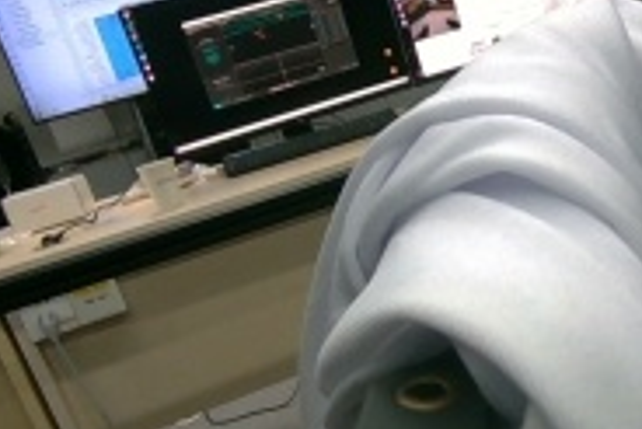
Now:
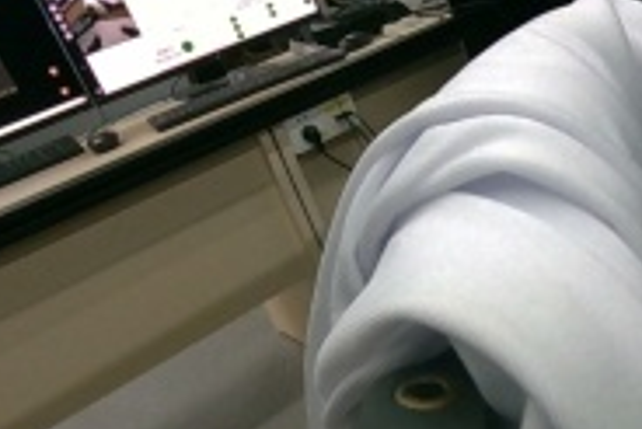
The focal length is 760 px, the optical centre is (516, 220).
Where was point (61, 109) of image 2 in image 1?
[388, 85]
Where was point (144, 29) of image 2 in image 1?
[465, 23]
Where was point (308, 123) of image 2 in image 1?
hidden
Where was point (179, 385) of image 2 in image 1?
hidden
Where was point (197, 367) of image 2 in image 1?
hidden
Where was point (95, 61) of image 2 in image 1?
[421, 47]
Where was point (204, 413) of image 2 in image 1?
hidden
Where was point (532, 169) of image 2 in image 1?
moved
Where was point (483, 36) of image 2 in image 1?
out of view
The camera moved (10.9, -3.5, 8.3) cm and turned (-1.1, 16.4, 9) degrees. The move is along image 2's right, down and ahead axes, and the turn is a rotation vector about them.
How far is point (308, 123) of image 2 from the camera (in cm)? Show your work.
Match in image 1: hidden, so can't triangulate
Depth ≈ 171.8 cm
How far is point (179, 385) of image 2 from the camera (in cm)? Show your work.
Match in image 1: hidden, so can't triangulate
Depth ≈ 239.9 cm
